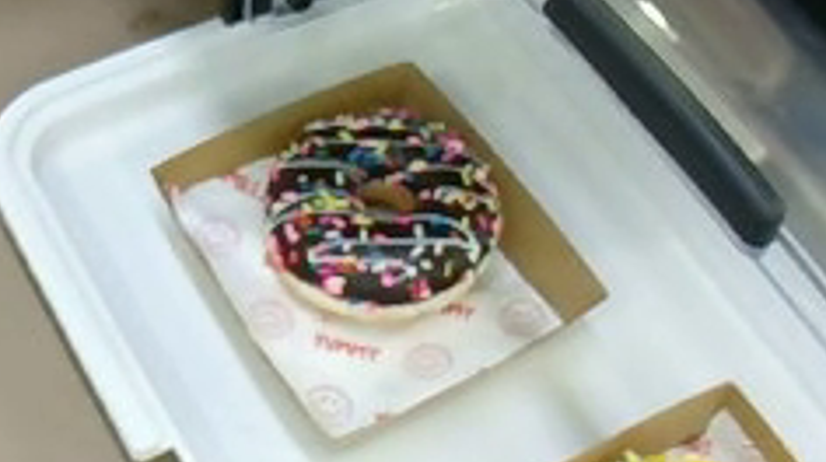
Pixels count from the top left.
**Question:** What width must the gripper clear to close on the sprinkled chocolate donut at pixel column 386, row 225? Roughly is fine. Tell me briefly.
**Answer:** About 9 centimeters across.

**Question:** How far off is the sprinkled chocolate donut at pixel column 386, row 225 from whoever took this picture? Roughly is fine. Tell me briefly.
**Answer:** Close to 49 centimeters.

